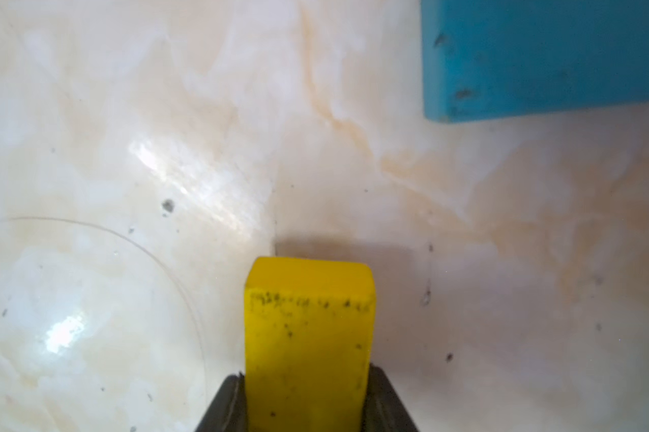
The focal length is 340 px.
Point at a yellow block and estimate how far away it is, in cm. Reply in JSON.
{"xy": [308, 303], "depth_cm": 7.7}
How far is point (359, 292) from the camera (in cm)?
7.7
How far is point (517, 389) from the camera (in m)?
0.099
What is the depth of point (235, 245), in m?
0.097
